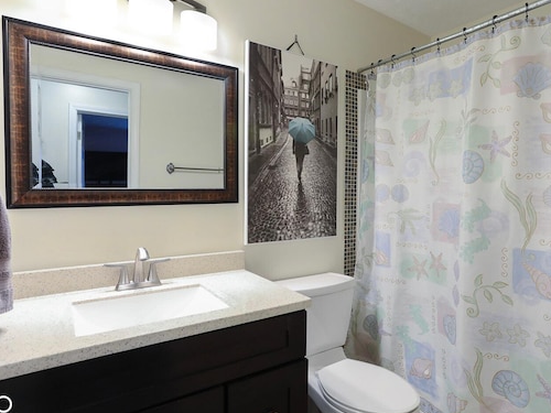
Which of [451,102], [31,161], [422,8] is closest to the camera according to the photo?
[31,161]

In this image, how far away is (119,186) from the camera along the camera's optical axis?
4.75 feet

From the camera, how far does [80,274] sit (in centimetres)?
138

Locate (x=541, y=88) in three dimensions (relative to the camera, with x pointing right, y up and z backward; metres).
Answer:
(1.10, 0.49, -1.27)

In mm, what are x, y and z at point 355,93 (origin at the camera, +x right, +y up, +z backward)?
(521, 735, -2101)

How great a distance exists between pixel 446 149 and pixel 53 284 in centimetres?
183

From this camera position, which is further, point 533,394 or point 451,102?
point 451,102

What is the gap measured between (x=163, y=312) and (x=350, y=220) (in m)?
1.24

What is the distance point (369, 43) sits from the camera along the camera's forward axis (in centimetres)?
212

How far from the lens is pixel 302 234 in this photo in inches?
75.1

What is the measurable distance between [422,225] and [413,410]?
879mm

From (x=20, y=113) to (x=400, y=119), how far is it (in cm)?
174

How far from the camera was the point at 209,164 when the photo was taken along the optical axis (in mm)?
1631

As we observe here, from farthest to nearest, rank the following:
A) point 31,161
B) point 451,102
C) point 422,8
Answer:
point 422,8 → point 451,102 → point 31,161

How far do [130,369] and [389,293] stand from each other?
144cm

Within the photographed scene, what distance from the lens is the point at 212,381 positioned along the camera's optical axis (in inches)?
41.4

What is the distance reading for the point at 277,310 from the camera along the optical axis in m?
1.15

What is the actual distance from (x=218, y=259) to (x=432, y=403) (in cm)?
137

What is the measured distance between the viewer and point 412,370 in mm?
1817

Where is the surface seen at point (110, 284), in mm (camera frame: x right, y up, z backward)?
(-657, -314, -1424)

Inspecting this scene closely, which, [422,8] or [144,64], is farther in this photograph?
[422,8]

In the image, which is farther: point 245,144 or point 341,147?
point 341,147

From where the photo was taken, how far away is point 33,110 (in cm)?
129
